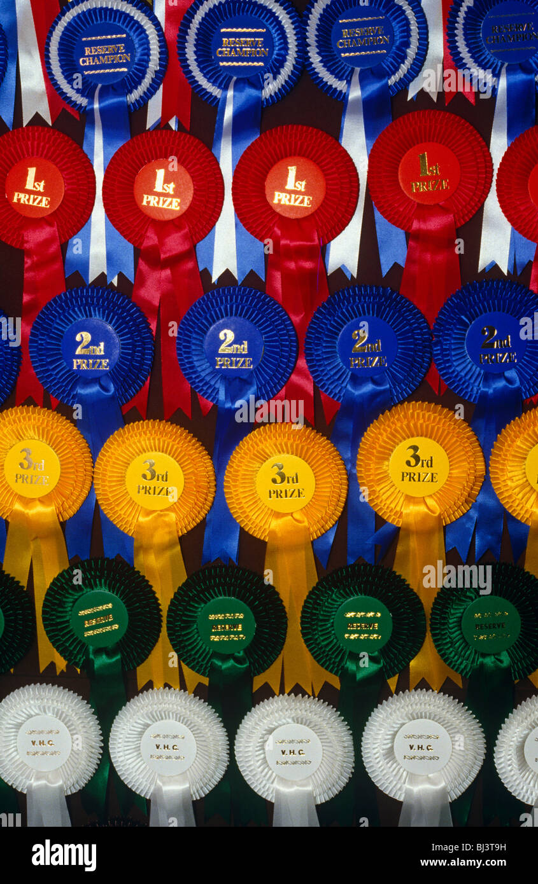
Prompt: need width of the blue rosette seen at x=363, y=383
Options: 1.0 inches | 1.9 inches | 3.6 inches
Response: 3.6 inches

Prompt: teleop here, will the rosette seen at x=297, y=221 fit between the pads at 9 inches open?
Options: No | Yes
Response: Yes

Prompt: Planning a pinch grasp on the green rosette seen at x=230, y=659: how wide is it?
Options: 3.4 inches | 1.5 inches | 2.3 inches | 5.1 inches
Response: 3.4 inches

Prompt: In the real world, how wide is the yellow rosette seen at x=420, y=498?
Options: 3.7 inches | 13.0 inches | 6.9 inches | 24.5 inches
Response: 3.7 inches

